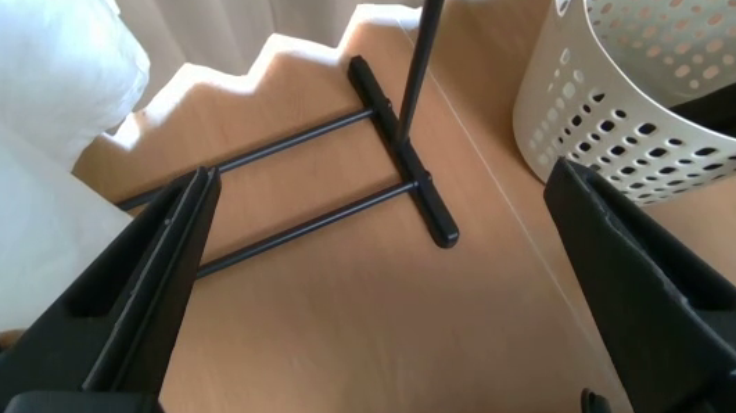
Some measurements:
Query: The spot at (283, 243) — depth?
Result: 75.9 centimeters
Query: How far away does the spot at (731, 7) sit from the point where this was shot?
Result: 73.0 centimeters
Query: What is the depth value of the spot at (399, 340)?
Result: 72.7 centimeters
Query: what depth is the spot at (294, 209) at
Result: 79.4 centimeters
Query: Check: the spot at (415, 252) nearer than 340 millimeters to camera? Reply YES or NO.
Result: NO
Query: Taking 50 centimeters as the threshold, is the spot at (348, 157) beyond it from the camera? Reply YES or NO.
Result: YES
